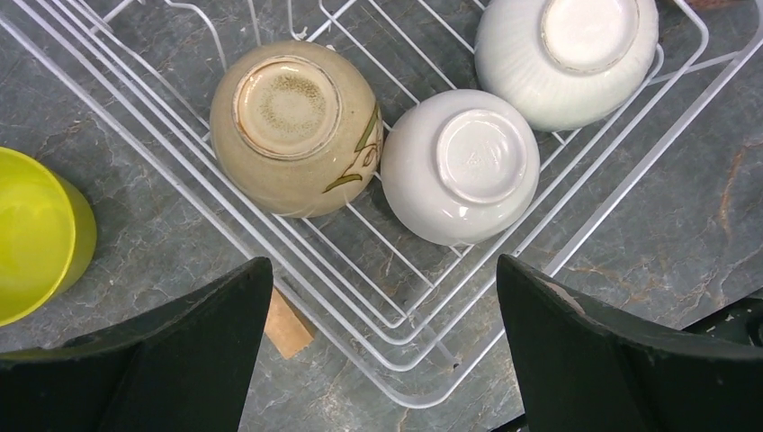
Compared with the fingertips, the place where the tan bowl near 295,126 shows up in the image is higher.
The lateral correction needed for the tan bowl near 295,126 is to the left.
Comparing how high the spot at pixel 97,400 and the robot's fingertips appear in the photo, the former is lower.
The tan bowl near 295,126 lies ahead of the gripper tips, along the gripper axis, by 9.6 centimetres.
